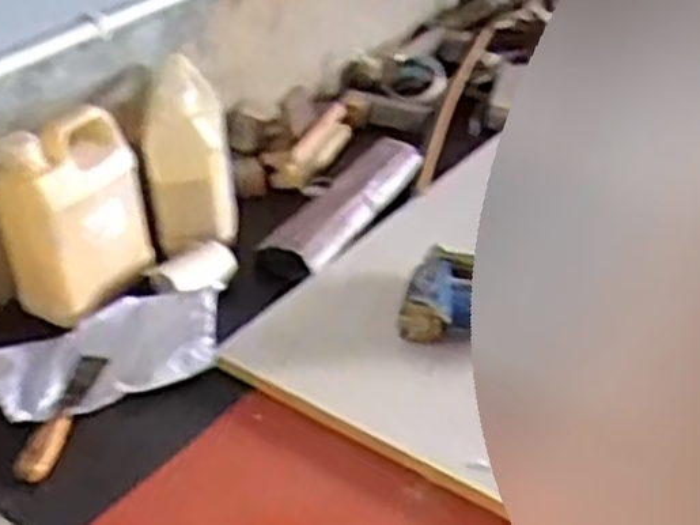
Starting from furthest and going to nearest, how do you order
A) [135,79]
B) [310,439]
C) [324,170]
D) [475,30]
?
[475,30]
[324,170]
[135,79]
[310,439]

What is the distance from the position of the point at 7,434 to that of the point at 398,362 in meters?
0.435

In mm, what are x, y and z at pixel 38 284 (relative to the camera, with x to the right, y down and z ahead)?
(-357, 26, 1118)

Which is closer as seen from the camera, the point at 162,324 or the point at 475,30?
the point at 162,324

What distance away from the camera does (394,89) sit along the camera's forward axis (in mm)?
1695

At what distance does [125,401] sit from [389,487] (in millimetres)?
303

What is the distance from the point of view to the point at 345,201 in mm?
1289

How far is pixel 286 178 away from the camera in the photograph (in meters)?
1.438

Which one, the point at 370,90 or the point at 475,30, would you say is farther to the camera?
the point at 475,30

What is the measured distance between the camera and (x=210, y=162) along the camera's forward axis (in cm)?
119.7

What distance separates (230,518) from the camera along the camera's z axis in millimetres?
874

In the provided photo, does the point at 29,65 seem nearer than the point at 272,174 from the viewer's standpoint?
Yes

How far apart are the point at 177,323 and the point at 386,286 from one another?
0.302 meters

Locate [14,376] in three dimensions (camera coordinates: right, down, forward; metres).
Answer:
(-0.361, 0.122, 1.049)

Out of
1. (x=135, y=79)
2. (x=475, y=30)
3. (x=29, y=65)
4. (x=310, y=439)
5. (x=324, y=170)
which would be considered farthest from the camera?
(x=475, y=30)

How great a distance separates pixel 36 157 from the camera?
1040mm

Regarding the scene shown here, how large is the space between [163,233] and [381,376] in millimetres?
332

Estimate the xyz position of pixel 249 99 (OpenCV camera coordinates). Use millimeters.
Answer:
(-155, -250, 1506)

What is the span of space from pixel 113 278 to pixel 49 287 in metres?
0.075

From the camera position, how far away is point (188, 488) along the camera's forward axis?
0.910 metres

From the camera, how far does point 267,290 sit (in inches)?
48.52

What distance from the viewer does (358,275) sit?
122.8cm

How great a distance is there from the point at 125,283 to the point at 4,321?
0.151 metres
